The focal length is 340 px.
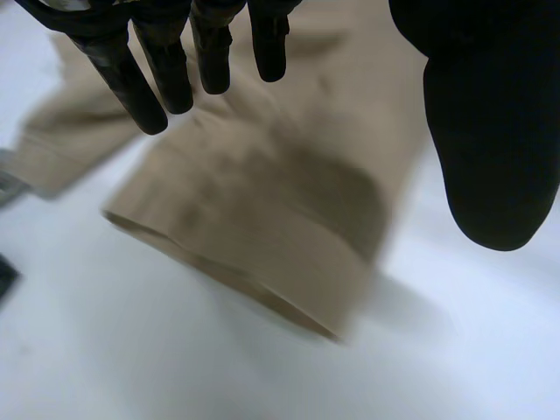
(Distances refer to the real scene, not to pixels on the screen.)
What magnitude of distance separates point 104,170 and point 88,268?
0.286ft

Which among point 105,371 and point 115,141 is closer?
point 105,371

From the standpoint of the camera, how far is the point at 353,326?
7.43 inches

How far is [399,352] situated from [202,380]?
4.32 inches

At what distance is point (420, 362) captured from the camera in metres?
0.178

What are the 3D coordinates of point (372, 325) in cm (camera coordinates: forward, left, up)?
(18.9, -5.1, -6.2)

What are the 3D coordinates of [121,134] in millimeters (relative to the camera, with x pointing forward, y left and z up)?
(304, 142, 70)

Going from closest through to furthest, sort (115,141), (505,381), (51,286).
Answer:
1. (505,381)
2. (51,286)
3. (115,141)

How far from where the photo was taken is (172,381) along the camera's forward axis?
0.195 meters

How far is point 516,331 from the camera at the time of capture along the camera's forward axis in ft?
0.584

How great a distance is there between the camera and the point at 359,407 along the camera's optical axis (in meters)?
0.173

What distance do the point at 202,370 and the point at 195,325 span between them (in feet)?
0.087

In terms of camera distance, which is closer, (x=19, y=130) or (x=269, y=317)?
(x=269, y=317)

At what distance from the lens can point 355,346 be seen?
18.7cm

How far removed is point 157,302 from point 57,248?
98mm

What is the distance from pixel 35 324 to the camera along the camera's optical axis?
0.743 ft

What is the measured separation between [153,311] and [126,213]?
0.260ft

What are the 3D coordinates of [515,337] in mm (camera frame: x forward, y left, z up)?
(177, -122, -65)

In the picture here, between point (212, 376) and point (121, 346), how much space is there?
63 mm

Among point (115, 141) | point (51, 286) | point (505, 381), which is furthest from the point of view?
point (115, 141)

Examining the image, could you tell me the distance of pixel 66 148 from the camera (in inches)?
12.12

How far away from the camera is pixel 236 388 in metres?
0.187

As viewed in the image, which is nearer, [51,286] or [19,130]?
[51,286]
